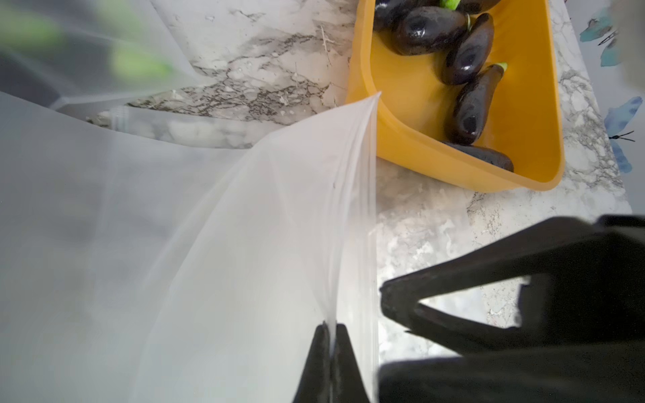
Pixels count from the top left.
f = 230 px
the yellow tray located at (x=454, y=164) distance from lens: 20 centimetres
the spot at pixel (x=307, y=383) distance from lens: 7 centimetres
the spot at pixel (x=228, y=177) distance from lens: 19 centimetres
the spot at pixel (x=75, y=70) distance from lens: 17 centimetres
the spot at pixel (x=191, y=334) distance from lens: 16 centimetres
